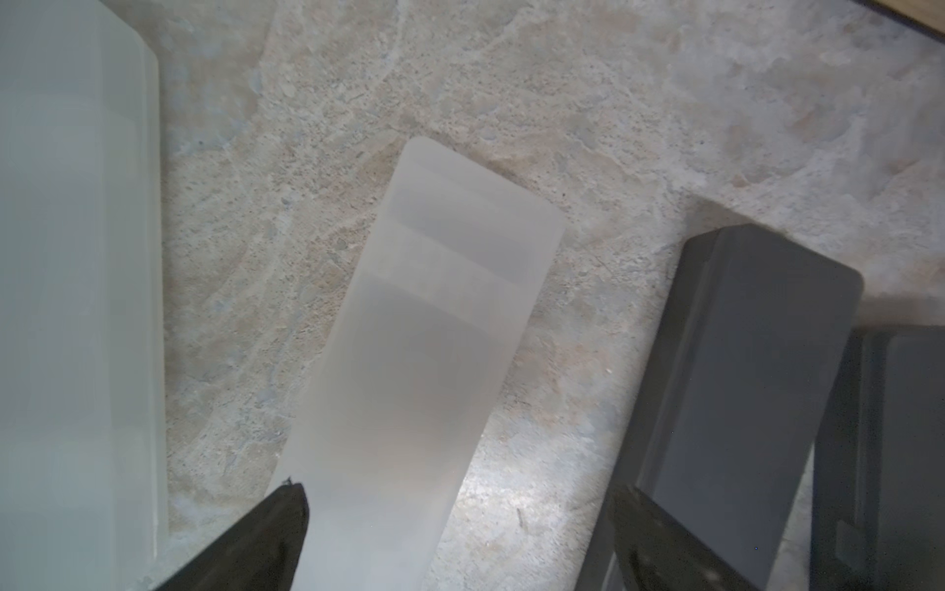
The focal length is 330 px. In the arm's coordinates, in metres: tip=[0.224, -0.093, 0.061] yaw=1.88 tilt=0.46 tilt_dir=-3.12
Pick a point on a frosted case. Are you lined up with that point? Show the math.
Frosted case: pixel (457, 255)
Spot straight below the gripper: (451, 443)
Gap right in the picture ≈ 0.002 m
Gap up in the picture ≈ 0.066 m
Picture right, in the arm's axes = (cos(yaw), sin(yaw)) = (cos(1.88), sin(1.88)) = (-0.304, 0.953)
Picture up, in the arm's axes = (-sin(yaw), cos(yaw)) = (-0.953, -0.304)
Move = gap right × picture right + gap up × picture up = 0.002 × (-0.304, 0.953) + 0.066 × (-0.953, -0.304) = (-0.064, -0.018) m
Target = tip + move = (0.224, -0.093) + (-0.064, -0.018) = (0.160, -0.111) m
Distance to move = √((-0.064)² + (-0.018)²) = 0.066 m
Lined up (within 0.02 m)? 0.066 ≥ 0.02, so no
